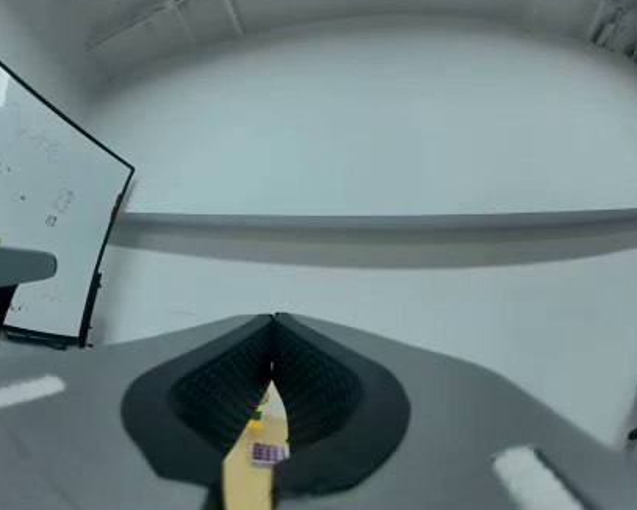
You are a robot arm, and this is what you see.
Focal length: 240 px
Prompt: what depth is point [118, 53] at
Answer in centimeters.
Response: 118.3 cm

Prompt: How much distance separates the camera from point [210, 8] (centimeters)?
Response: 98.7 cm

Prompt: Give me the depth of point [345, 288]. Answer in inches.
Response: 35.6 in

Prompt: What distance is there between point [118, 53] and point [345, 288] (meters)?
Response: 2.760 m

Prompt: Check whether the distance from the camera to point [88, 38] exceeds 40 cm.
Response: Yes

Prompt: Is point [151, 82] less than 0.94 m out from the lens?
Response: No

